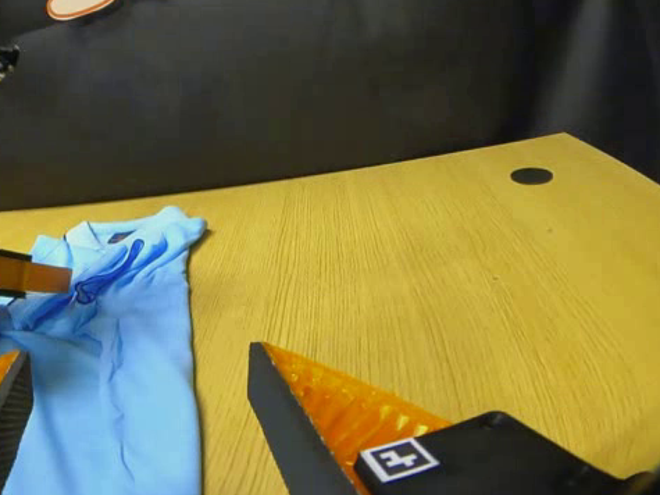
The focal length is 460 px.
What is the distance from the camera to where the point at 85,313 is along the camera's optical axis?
33.4cm

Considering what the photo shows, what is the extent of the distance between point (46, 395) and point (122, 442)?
0.083 metres

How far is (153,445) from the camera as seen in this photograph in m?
0.225

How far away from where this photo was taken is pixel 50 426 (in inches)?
9.02

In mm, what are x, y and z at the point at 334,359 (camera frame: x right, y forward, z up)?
(8, 299, -85)

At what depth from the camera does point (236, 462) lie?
0.221 meters

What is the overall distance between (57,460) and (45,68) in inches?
24.05

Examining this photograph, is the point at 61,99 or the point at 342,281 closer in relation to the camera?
the point at 342,281

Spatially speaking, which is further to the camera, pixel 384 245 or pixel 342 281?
pixel 384 245

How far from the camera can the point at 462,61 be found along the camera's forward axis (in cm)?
59.1

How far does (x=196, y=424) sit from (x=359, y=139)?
502 millimetres

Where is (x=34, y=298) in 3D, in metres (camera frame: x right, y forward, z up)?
(-0.264, 0.344, -0.065)

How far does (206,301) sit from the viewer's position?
0.374 meters

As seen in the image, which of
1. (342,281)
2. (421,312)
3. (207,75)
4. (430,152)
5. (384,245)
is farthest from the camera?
(430,152)

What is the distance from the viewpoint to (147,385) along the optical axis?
0.882 feet

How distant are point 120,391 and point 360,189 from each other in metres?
0.403

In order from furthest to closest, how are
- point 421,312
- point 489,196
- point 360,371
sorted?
point 489,196
point 421,312
point 360,371

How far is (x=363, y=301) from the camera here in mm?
358

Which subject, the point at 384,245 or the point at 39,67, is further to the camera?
the point at 39,67

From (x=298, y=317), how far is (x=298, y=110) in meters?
0.374

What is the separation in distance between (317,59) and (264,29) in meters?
0.086

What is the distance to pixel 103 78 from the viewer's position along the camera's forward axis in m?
0.533

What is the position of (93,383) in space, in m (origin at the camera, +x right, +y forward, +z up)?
(-0.153, 0.272, -0.117)
